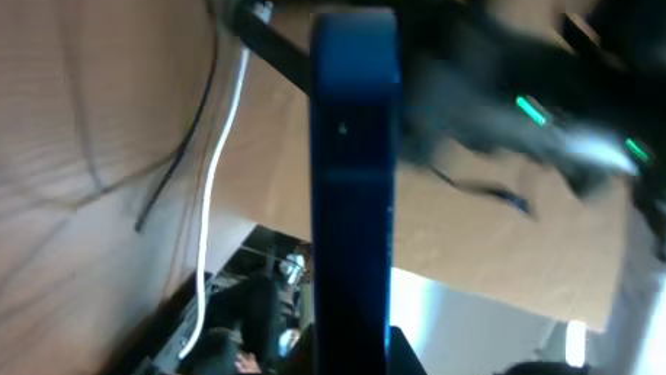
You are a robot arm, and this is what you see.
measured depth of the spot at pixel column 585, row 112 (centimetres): 20.1
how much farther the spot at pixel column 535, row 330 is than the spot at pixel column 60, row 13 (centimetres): 354.9
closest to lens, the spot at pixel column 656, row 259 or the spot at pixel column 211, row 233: spot at pixel column 656, row 259
